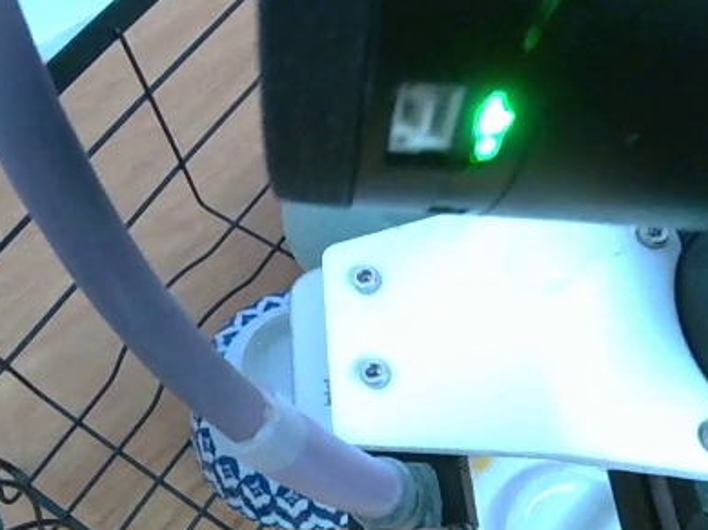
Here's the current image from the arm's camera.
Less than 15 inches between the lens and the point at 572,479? Yep.
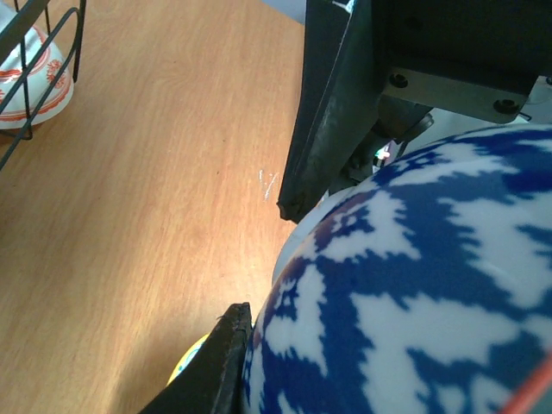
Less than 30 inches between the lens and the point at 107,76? Yep.
